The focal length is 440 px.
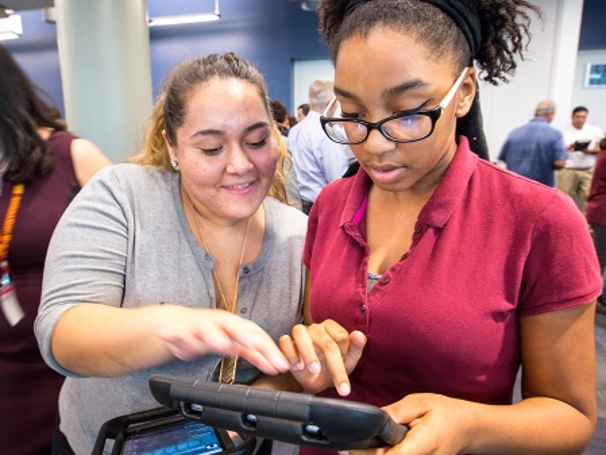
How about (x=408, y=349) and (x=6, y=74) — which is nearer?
(x=408, y=349)

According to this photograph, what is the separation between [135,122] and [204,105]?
7.96 ft

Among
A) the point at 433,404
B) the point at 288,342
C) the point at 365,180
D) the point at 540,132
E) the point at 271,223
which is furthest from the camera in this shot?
the point at 540,132

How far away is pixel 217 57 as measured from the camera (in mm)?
1023

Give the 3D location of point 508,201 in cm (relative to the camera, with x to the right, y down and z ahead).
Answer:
(33, -4, 72)

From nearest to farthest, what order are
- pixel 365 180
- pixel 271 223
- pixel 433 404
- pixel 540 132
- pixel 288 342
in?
pixel 433 404 → pixel 288 342 → pixel 365 180 → pixel 271 223 → pixel 540 132

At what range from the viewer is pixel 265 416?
483mm

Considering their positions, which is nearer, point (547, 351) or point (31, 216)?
point (547, 351)

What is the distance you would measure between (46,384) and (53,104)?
37.8 inches

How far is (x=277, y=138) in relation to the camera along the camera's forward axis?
1180 millimetres

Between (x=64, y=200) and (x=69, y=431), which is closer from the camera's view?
(x=69, y=431)

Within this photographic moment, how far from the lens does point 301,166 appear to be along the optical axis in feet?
11.7

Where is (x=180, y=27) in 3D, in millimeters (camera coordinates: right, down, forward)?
(-2312, -3758, 8201)

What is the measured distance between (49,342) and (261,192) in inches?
20.7

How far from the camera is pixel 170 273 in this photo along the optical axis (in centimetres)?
98

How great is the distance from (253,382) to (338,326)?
385 millimetres

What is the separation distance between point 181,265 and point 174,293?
7 cm

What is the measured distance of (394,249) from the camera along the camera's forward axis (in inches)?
32.8

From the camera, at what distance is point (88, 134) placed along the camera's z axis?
305 cm

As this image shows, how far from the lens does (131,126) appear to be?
10.2 feet

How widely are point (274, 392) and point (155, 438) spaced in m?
0.40

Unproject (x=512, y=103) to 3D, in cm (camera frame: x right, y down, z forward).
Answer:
(272, -162, 571)

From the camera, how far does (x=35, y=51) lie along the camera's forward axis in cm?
896
